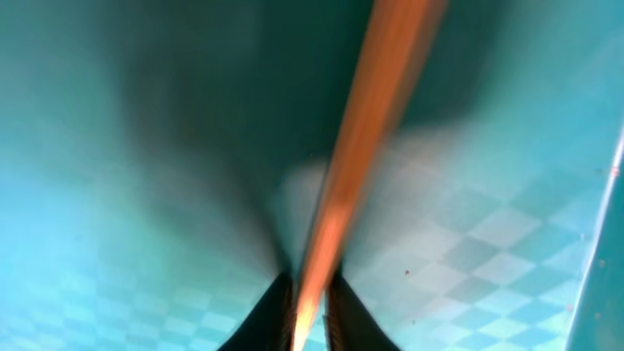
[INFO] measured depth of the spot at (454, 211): 7.7 cm.
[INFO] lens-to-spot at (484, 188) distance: 7.3 cm.
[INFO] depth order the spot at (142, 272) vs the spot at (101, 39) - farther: The spot at (142, 272).
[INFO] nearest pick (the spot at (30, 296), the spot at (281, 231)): The spot at (281, 231).
